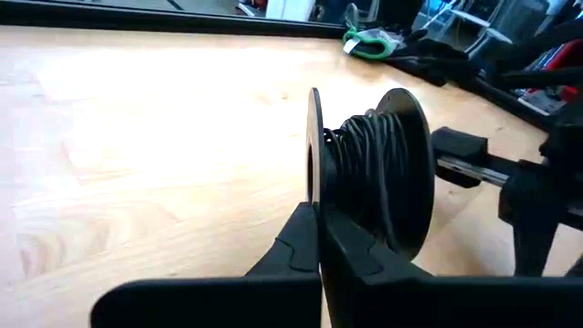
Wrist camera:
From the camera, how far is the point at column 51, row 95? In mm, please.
199

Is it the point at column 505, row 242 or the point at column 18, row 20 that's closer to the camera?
point at column 505, row 242

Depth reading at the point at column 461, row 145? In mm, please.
197

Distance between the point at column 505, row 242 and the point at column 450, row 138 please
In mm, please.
94

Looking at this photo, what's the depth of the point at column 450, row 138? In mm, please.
203

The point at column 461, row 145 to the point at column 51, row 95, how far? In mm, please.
280

